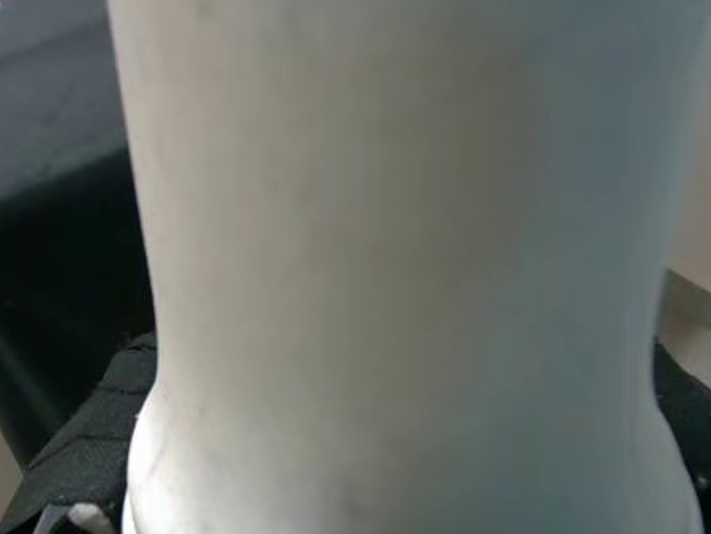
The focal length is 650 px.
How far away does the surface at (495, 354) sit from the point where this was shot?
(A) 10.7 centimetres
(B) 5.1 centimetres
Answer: B
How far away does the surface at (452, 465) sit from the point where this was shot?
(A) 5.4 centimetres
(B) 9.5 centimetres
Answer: A
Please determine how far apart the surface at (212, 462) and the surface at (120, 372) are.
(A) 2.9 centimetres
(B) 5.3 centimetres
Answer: A
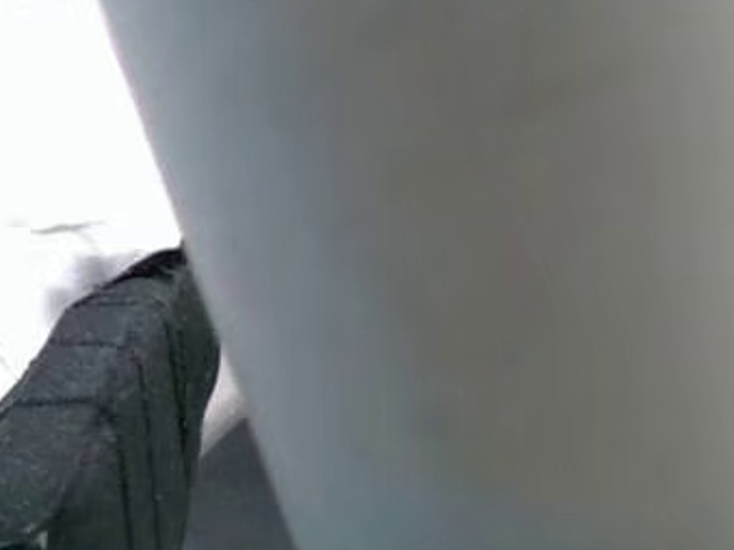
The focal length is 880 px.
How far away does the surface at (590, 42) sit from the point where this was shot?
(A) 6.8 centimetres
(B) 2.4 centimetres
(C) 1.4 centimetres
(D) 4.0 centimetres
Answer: D
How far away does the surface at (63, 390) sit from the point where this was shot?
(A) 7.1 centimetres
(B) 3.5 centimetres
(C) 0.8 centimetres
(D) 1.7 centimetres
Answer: A
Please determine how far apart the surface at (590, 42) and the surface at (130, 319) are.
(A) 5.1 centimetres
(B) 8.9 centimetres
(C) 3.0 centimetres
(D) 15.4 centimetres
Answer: A
